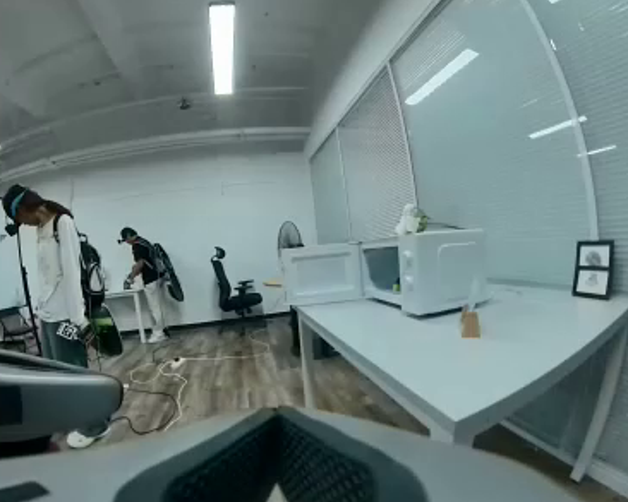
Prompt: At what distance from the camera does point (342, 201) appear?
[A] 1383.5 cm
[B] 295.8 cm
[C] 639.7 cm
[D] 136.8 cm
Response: B

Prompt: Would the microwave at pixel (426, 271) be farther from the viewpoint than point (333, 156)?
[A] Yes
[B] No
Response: B

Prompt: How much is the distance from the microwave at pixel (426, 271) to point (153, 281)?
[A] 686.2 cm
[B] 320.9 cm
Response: B

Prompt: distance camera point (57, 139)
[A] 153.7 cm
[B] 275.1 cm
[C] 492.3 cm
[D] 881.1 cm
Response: B

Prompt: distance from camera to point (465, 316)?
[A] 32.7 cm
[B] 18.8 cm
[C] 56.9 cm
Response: C

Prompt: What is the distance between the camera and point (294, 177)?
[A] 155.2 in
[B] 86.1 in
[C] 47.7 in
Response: A

